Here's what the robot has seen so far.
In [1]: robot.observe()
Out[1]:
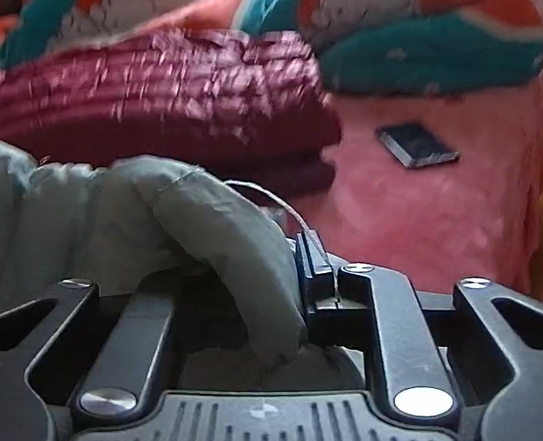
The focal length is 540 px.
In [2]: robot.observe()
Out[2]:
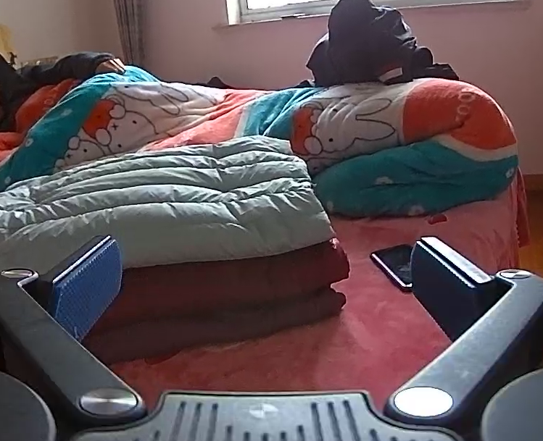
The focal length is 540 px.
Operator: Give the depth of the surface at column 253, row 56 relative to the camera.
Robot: About 248.1 cm
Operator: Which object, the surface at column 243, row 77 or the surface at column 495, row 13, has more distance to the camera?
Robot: The surface at column 243, row 77
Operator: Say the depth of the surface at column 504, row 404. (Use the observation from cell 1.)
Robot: About 6.0 cm
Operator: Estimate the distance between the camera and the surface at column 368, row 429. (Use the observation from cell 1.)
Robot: About 6.0 cm
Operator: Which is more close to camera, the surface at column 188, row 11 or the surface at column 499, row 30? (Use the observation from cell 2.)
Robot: The surface at column 499, row 30
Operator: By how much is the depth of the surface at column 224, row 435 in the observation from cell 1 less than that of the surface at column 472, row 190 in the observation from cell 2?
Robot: 76.1 cm
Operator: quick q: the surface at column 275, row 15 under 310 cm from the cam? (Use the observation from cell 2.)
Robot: Yes
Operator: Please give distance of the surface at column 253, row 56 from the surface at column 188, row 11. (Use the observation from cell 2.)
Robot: About 44.2 cm
